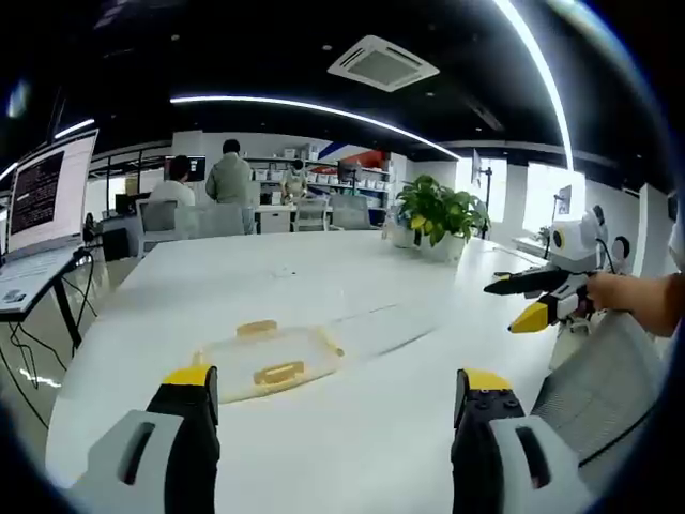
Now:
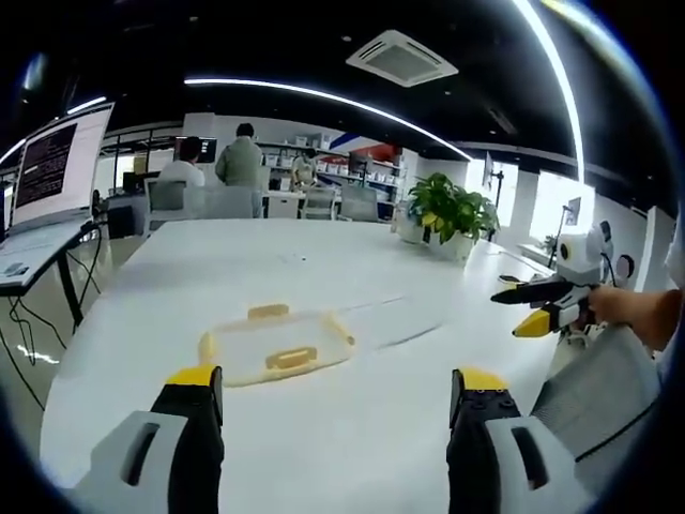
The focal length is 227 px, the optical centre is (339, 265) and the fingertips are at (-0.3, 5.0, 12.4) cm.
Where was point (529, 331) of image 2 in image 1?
[526, 326]
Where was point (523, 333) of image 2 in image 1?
[521, 328]
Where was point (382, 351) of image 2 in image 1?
[372, 360]
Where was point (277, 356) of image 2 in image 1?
[265, 371]
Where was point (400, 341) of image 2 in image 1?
[391, 348]
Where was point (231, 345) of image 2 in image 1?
[221, 363]
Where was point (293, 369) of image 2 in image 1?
[281, 384]
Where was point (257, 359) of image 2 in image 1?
[245, 375]
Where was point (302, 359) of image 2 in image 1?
[288, 373]
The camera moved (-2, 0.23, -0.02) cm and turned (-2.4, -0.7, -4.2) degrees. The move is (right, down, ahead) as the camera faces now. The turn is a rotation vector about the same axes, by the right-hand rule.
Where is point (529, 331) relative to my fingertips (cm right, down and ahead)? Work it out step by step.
Same point in image 1: (526, 326)
Lens distortion: too large to triangulate
Depth ≈ 18.8 cm
Right of the camera ≈ 22.4 cm
Down from the camera ≈ 7.8 cm
From the fingertips = (right, down, depth) - fingertips = (22.4, 7.8, 18.8) - (-0.3, 5.0, 12.4) = (22.7, 2.8, 6.4) cm
Between the fingers? no
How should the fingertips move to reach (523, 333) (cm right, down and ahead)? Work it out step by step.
Same point in image 1: (521, 328)
Lens distortion: too large to triangulate
Depth ≈ 19.3 cm
Right of the camera ≈ 21.9 cm
Down from the camera ≈ 8.1 cm
From the fingertips = (right, down, depth) - fingertips = (21.9, 8.1, 19.3) - (-0.3, 5.0, 12.4) = (22.2, 3.1, 6.9) cm
Between the fingers? no
